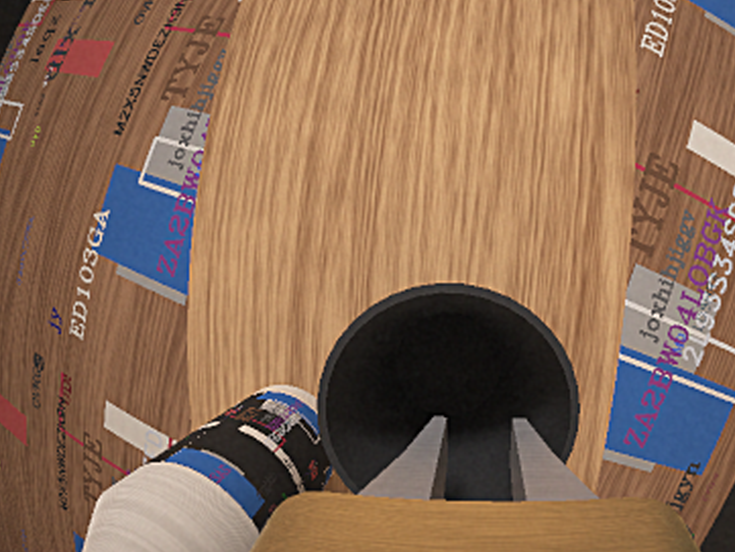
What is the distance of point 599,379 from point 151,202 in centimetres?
28.8

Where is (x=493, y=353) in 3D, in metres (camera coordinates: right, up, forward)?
(0.064, -0.040, 0.214)

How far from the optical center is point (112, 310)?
0.264 metres

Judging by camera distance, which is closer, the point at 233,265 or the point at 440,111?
the point at 440,111

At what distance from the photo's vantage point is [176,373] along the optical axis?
0.254 meters

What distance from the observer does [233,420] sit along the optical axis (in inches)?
6.93

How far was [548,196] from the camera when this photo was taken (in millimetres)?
213

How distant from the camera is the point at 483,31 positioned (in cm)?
22.0

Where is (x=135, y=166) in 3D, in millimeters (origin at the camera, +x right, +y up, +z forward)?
(-157, 74, 261)

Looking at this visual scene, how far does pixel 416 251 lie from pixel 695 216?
16.2cm

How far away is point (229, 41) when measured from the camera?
24.9cm

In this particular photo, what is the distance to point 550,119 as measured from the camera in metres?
0.213

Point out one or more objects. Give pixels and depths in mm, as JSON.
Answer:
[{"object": "cup", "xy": [444, 383], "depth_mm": 219}, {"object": "bottle", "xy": [176, 550], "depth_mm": 98}]

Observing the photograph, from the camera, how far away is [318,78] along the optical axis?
237 mm

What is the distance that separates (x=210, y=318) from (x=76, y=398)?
14.5cm

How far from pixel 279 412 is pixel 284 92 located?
17.4 centimetres
